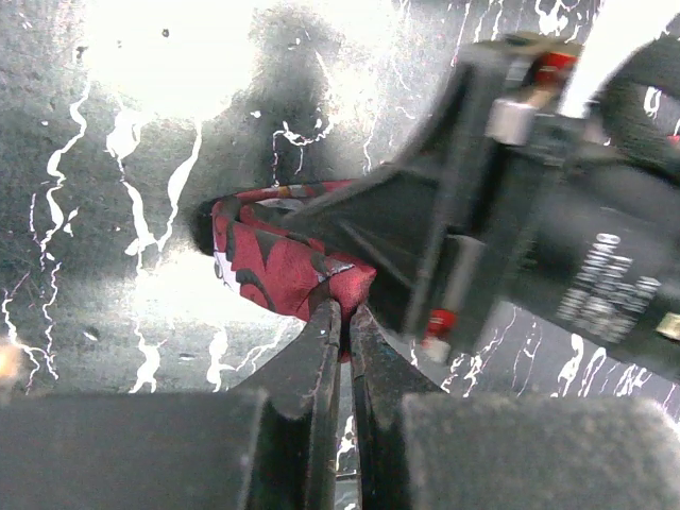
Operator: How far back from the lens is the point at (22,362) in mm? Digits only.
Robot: 200
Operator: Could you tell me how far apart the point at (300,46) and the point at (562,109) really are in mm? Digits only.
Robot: 147
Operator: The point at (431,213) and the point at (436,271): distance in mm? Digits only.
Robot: 19
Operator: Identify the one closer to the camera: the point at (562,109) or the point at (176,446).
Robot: point at (176,446)
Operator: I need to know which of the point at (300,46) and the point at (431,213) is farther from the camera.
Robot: point at (300,46)
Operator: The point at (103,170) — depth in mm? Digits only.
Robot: 194
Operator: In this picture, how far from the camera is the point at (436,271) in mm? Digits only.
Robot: 145
